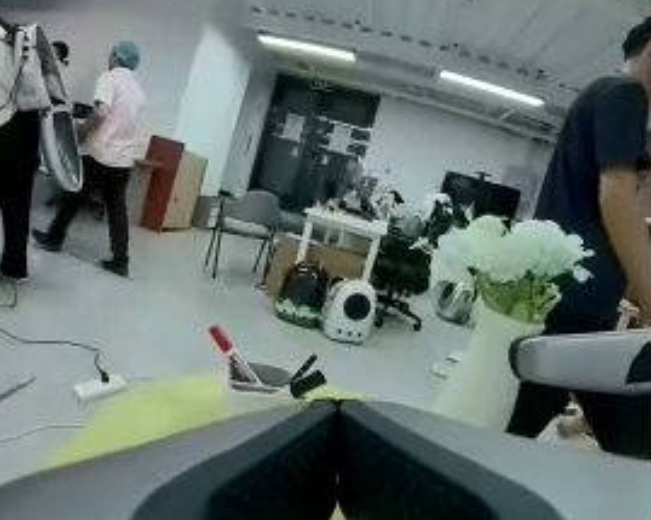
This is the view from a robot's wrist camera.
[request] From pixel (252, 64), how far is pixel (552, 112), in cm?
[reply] 399.5 centimetres
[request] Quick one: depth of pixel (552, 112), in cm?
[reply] 389.0 centimetres
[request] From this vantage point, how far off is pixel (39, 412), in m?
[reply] 1.015 metres
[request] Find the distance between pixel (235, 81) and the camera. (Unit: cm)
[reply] 431.3 centimetres
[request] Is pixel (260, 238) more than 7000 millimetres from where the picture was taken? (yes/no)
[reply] No
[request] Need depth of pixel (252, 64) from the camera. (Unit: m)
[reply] 4.553 metres
